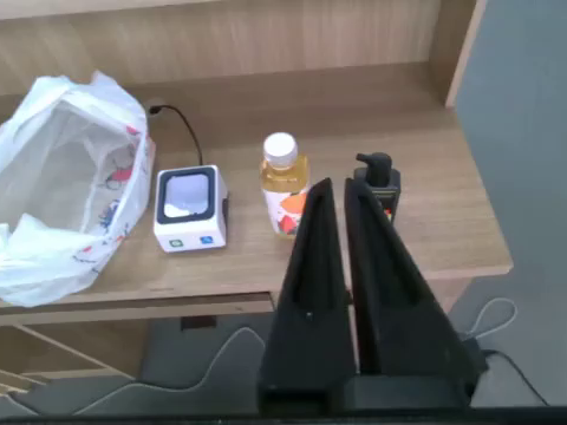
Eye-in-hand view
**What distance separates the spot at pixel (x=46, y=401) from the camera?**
Roughly 114.4 cm

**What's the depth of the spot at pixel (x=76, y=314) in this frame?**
Roughly 65.9 cm

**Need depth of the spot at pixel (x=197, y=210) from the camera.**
Roughly 58.3 cm

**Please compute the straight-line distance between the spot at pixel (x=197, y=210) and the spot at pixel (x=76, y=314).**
Roughly 28.9 cm

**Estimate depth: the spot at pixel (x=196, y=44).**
Roughly 72.8 cm

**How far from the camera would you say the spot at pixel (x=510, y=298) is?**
Roughly 127.2 cm

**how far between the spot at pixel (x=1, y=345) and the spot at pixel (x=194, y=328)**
Roughly 50.9 cm

